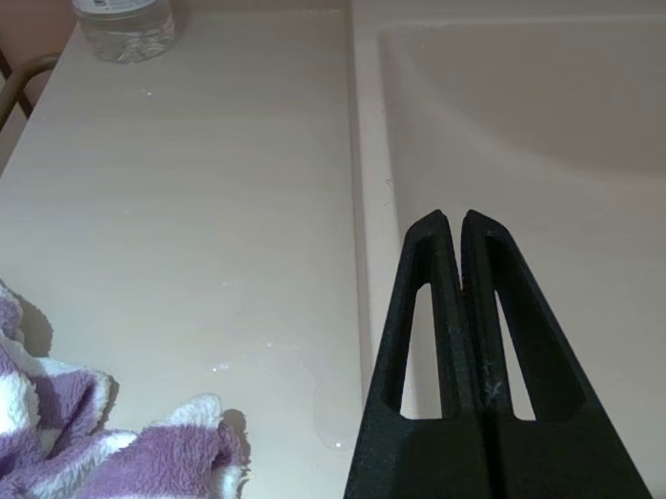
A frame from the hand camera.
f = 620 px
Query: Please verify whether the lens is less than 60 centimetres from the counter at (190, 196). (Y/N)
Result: Y.
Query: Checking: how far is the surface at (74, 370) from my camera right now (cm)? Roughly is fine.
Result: Approximately 29 centimetres.
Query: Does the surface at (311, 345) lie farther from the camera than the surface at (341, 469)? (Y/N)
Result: Y.
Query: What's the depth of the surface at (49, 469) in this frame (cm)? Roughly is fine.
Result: Approximately 24 centimetres.
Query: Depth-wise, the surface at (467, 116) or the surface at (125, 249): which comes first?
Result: The surface at (125, 249).
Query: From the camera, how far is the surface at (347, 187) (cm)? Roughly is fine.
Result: Approximately 39 centimetres.
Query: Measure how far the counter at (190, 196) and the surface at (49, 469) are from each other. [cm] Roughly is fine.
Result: Approximately 19 centimetres.
